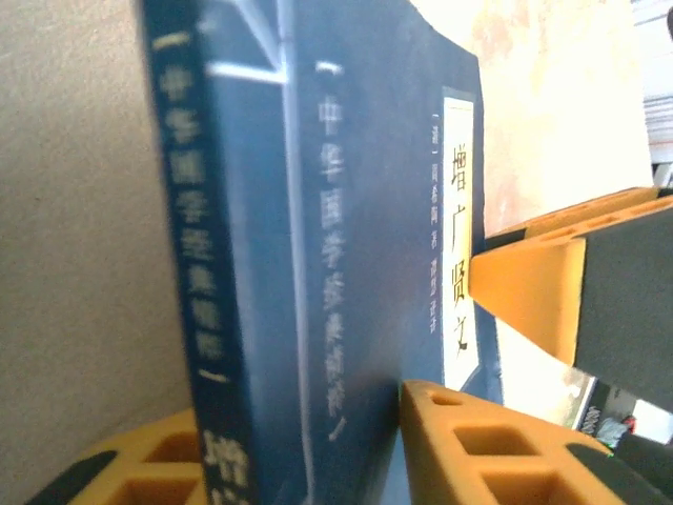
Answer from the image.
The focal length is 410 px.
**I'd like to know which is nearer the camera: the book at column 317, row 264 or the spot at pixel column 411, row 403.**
the book at column 317, row 264

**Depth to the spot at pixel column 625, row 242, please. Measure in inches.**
4.0 inches

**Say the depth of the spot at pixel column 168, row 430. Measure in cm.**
7.0 centimetres

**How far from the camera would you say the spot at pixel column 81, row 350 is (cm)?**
7.7 centimetres

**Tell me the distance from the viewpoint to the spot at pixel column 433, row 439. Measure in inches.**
2.5 inches

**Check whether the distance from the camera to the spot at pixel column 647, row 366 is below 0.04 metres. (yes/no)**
no

